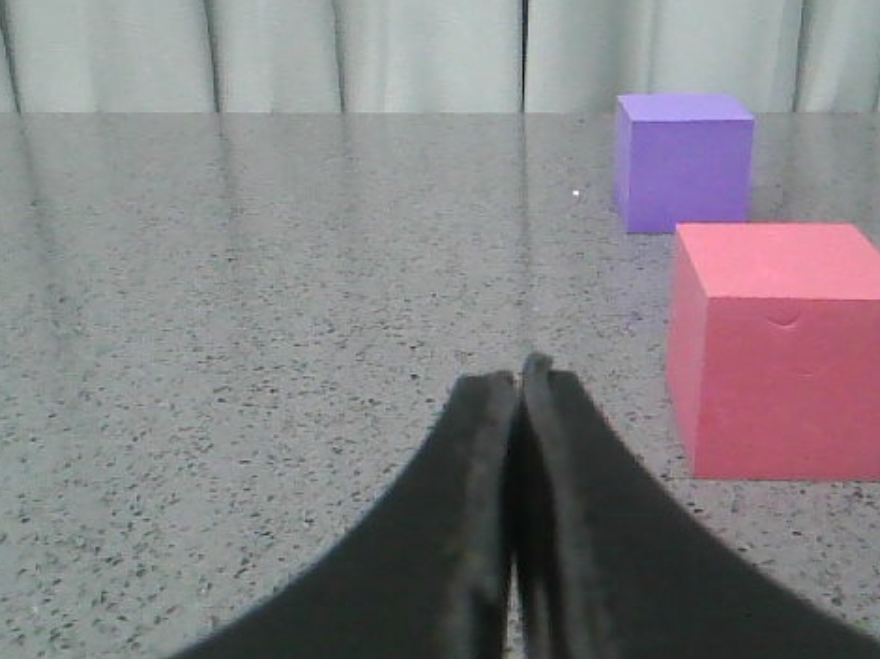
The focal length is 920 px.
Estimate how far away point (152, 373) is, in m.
0.33
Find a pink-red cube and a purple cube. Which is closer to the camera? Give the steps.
Pink-red cube: pixel (794, 317), depth ≈ 25.2 cm
Purple cube: pixel (682, 141), depth ≈ 44.9 cm
Depths: 25.2 < 44.9
Answer: pink-red cube
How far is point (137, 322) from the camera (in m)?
0.37
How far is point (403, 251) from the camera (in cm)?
44.5
